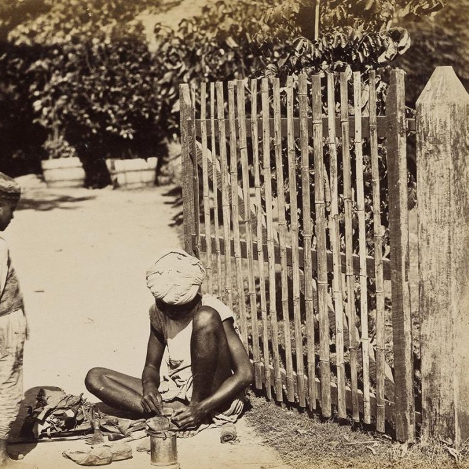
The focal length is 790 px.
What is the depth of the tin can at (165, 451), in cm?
470.7
